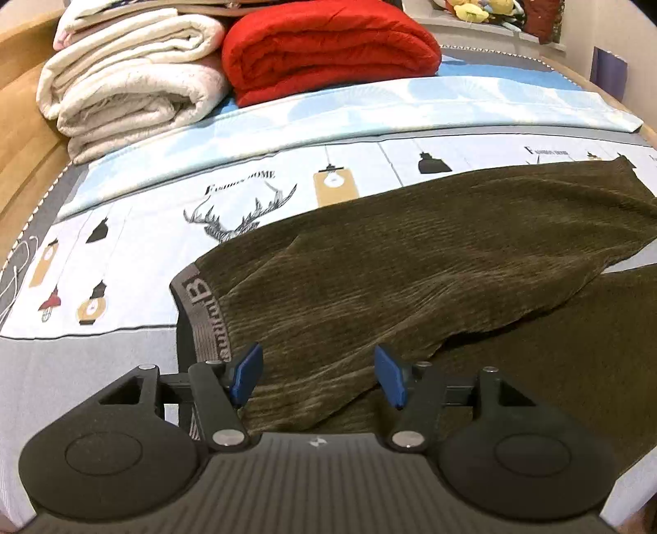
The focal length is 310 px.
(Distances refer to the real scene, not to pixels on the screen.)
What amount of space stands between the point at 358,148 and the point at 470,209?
0.781ft

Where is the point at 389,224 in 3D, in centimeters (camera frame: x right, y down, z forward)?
(8.5, -6.2, 36.6)

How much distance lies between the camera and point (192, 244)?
411 mm

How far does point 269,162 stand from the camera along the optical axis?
512 millimetres

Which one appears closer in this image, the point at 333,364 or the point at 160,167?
the point at 333,364

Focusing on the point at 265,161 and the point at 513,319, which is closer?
the point at 513,319

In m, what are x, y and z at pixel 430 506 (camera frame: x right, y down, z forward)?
(0.019, 0.041, 0.040)

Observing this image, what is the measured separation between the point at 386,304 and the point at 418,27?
755 mm

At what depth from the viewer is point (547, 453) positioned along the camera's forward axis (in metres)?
0.044

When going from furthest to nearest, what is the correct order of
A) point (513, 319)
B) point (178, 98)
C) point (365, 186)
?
point (178, 98) → point (365, 186) → point (513, 319)

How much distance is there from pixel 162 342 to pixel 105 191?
0.468 metres

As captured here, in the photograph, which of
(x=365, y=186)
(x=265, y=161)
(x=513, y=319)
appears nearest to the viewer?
(x=513, y=319)

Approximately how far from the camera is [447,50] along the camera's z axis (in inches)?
36.27

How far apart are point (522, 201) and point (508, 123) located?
310 millimetres

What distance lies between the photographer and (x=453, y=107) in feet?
1.915

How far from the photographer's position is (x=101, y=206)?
531mm

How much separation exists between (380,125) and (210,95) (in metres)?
0.427

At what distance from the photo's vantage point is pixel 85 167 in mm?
679

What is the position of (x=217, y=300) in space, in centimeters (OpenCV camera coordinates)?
(-11.1, 2.8, 31.7)

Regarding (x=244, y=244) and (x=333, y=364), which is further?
(x=244, y=244)

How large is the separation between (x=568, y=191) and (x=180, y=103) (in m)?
0.872

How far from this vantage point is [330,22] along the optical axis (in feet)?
1.739

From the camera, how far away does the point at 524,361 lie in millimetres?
244
